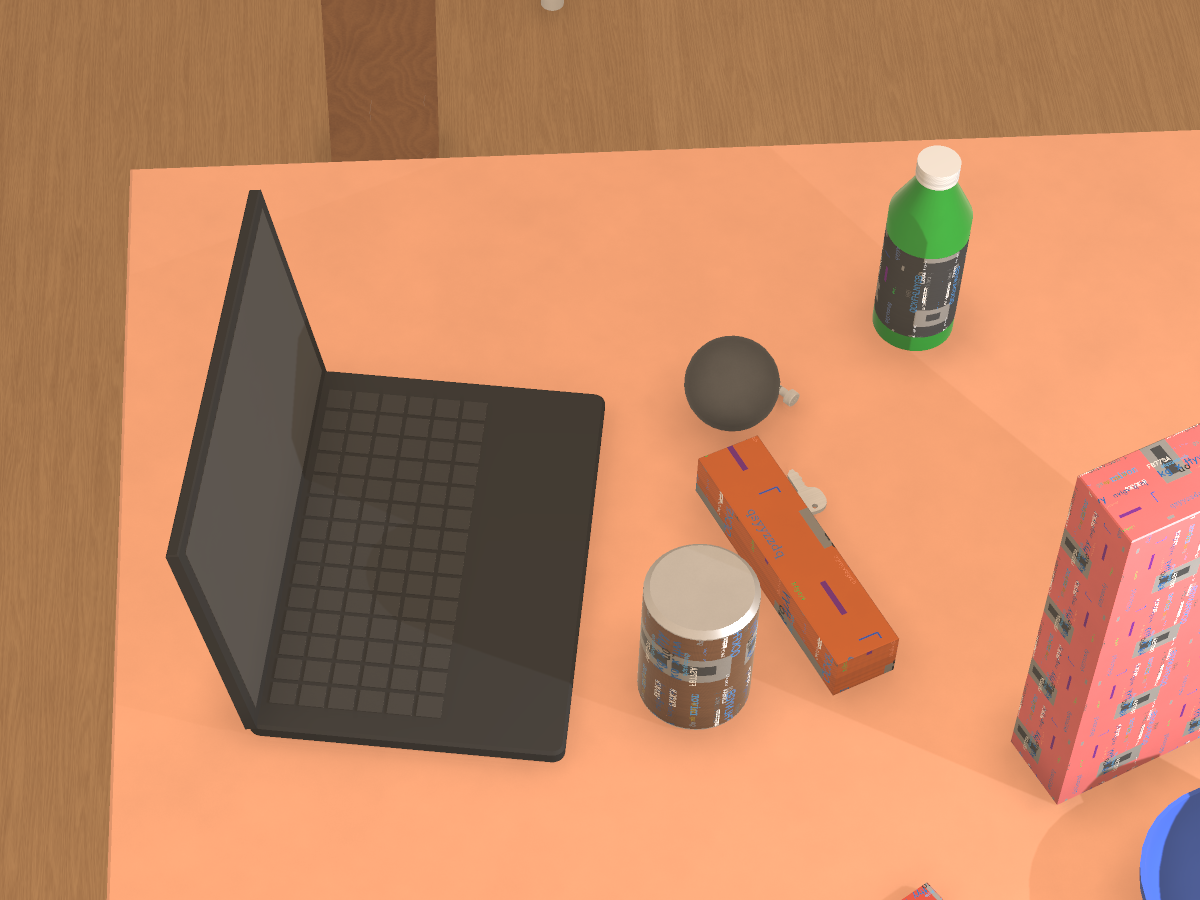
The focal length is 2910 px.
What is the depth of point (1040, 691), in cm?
181.3
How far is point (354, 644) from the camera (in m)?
1.901
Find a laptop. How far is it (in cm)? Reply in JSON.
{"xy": [381, 537], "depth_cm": 195.6}
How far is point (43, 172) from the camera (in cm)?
332.7
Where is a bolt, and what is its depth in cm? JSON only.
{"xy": [789, 396], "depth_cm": 204.5}
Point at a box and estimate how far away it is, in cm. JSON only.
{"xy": [796, 565], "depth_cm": 192.0}
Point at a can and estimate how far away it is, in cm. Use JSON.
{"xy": [698, 636], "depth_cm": 179.7}
